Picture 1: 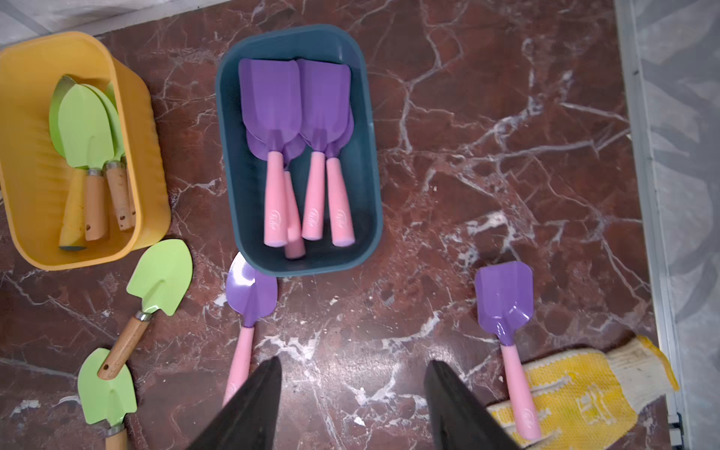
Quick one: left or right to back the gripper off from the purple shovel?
left

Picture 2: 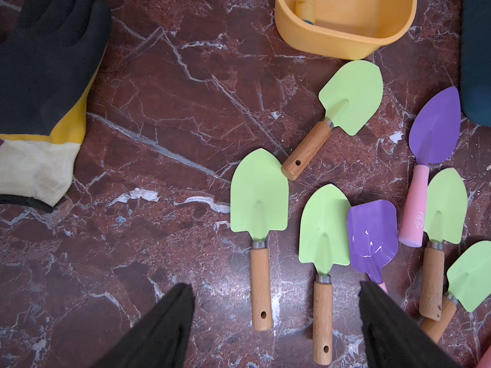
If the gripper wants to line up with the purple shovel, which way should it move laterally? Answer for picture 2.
right

